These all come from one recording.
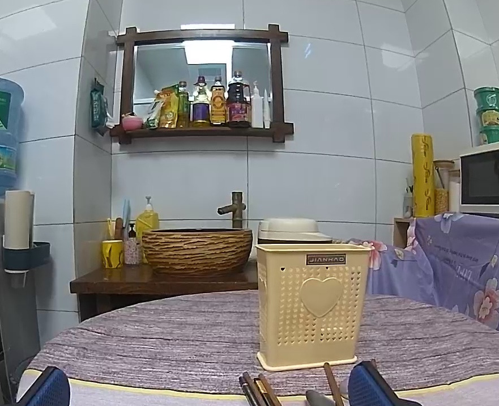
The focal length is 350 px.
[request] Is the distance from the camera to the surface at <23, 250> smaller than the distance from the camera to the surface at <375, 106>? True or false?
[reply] True.
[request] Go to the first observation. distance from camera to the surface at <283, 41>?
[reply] Roughly 151.8 cm.
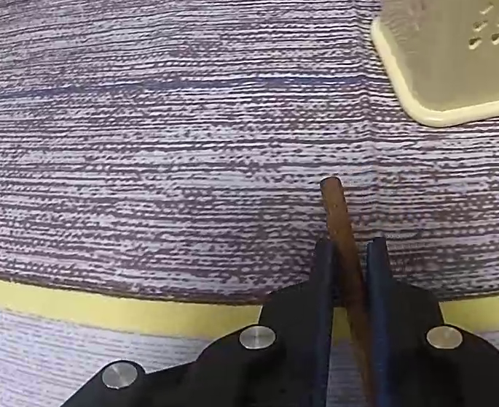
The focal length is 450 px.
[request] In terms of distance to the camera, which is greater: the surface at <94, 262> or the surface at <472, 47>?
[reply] The surface at <94, 262>.
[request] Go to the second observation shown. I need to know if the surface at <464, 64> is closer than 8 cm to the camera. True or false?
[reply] False.
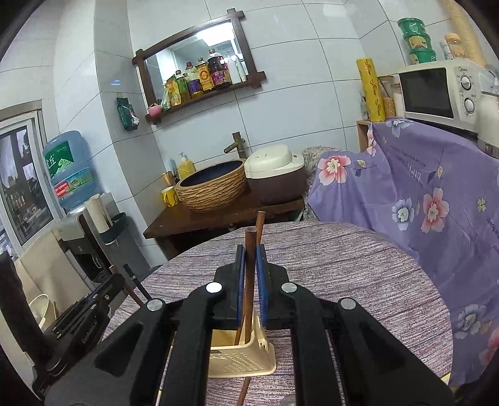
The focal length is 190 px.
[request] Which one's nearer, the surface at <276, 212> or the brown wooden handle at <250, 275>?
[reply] The brown wooden handle at <250, 275>.
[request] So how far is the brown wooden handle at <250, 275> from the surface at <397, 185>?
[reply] Roughly 87.3 cm.
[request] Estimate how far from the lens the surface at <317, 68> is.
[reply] Roughly 87.9 cm.
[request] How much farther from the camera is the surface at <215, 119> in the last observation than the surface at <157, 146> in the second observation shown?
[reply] 89.9 cm.
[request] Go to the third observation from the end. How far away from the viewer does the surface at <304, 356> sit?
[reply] Roughly 40.9 cm.
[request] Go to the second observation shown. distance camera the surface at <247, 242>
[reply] Roughly 13.9 cm.
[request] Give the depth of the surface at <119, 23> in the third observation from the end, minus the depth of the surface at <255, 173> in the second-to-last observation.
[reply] 131.9 cm.
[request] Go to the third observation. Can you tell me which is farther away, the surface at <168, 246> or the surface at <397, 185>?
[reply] The surface at <168, 246>.
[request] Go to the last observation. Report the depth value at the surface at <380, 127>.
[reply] Roughly 73.2 cm.
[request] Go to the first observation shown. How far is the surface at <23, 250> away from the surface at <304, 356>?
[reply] Roughly 81.4 cm.
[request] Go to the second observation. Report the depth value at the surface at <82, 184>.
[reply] Roughly 15.9 cm.
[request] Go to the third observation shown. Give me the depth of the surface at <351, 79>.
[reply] Roughly 87.7 cm.
